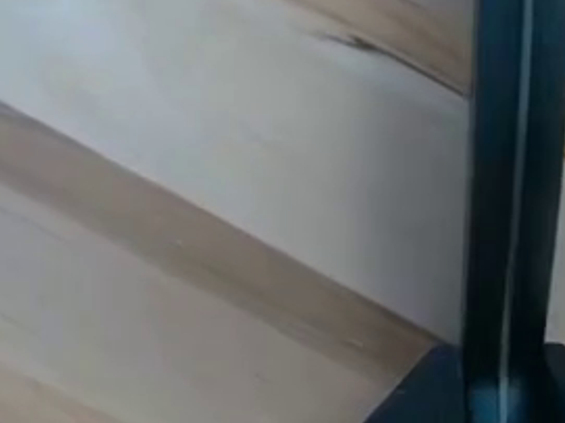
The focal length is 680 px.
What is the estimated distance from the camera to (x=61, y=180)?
11.9 centimetres

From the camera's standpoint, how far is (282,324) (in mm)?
120

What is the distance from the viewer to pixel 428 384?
0.085 m

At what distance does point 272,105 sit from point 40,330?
0.058m

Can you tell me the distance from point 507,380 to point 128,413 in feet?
0.239

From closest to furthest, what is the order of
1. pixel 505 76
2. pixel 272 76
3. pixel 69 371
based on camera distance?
pixel 505 76
pixel 272 76
pixel 69 371

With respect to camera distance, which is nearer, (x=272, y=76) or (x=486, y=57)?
(x=486, y=57)

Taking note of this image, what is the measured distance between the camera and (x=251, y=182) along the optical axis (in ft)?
0.369

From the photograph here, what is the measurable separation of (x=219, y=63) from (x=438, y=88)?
3.3cm

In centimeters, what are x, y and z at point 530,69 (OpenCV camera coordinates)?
(3.1, -1.8, 8.1)

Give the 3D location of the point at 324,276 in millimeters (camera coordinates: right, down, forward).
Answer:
(7, 11, 115)

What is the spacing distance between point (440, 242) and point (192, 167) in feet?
0.136

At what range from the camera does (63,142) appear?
11.7 centimetres

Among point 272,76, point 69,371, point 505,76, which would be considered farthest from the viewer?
point 69,371

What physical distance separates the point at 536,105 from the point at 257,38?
0.044m

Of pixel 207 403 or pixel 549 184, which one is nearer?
pixel 549 184

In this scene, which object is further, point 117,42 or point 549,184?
point 117,42

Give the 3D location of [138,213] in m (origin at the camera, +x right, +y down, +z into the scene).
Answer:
(-0.022, 0.001, 0.118)

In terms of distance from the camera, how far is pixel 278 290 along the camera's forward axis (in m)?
0.118

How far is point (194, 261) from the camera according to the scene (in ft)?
0.390

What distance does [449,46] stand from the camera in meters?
0.100

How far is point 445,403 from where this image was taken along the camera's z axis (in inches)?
3.11

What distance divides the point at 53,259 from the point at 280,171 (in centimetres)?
4.2
